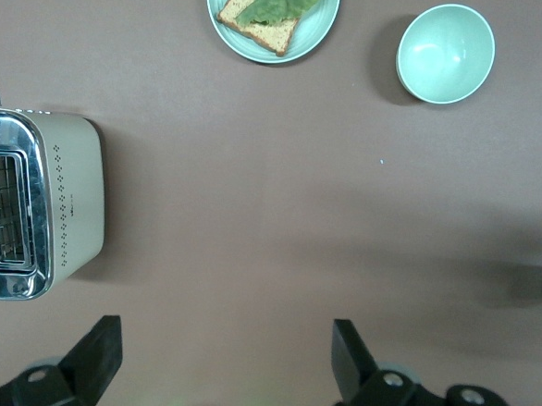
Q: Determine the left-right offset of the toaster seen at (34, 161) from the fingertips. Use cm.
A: 25.4 left
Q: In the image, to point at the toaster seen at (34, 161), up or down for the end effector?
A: up
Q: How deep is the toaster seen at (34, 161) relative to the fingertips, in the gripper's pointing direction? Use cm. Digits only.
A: 28.0
